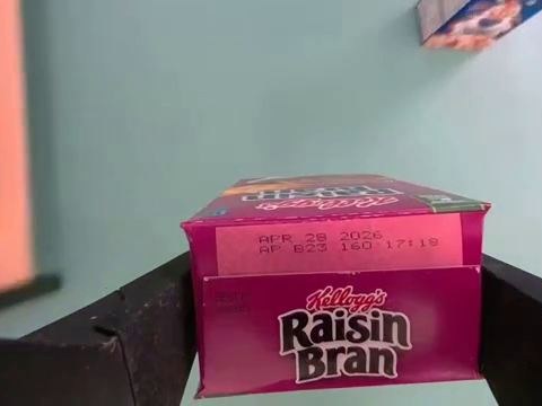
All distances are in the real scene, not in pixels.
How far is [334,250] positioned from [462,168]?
0.971ft

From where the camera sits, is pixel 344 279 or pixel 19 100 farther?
pixel 19 100

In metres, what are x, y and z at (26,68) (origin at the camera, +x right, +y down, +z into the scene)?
(-0.173, -0.096, 0.279)

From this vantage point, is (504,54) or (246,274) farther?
(504,54)

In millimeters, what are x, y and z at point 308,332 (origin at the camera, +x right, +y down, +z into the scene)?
(9, 31, 89)

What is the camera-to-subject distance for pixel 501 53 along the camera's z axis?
1.153ft

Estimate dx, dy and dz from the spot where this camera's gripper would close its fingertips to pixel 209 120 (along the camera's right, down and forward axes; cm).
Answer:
(-6.8, -8.4, 18.9)

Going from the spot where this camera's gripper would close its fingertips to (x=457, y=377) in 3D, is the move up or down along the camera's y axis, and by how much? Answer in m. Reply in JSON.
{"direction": "down", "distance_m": 0.026}

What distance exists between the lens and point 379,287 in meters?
0.087

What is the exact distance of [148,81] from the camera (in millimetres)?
293

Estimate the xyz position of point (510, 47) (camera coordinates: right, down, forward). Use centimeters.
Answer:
(24.5, -15.9, 35.4)

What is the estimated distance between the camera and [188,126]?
0.294 m

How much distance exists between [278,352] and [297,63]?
0.899ft

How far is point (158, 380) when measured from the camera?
74 mm

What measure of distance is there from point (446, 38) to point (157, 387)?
356mm

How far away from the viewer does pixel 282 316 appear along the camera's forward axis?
0.089 meters

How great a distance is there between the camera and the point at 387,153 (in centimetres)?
31.8

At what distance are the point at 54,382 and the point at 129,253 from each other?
24.3 cm

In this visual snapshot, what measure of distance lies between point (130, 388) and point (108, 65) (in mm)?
279

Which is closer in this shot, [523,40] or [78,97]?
[78,97]

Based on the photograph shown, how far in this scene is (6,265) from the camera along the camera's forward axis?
221 mm

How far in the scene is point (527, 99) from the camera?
35.1 cm

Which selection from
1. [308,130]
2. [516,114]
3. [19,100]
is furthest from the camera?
[516,114]

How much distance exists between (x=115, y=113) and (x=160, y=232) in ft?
0.313

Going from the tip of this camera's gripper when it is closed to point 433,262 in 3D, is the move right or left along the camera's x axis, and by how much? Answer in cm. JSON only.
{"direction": "right", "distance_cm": 1.8}

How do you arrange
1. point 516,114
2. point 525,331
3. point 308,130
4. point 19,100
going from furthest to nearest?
point 516,114 > point 308,130 > point 19,100 > point 525,331

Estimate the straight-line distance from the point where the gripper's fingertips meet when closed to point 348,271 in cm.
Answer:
2.1
